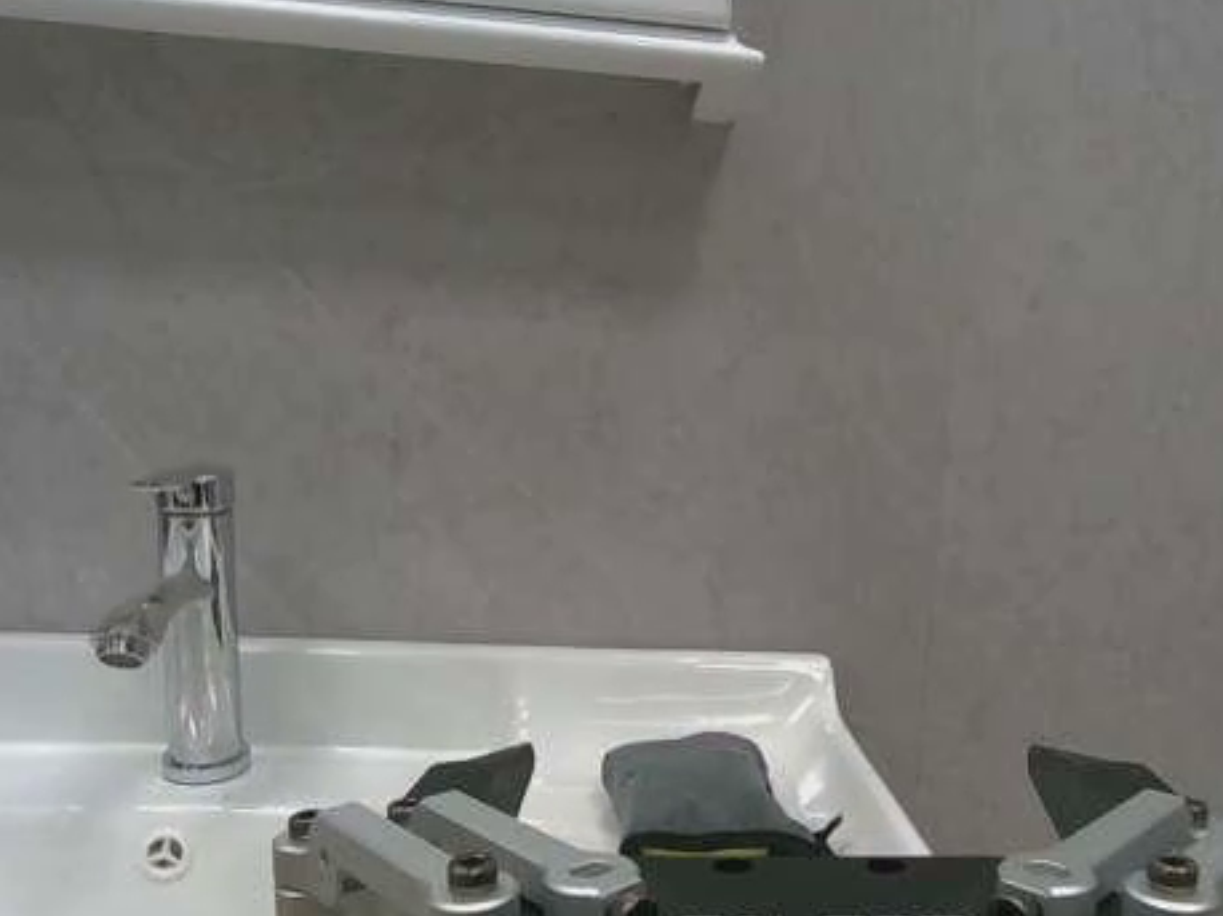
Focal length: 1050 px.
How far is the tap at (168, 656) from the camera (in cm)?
64.8
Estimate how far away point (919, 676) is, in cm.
76.9
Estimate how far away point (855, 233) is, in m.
0.72
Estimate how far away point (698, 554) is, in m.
0.73
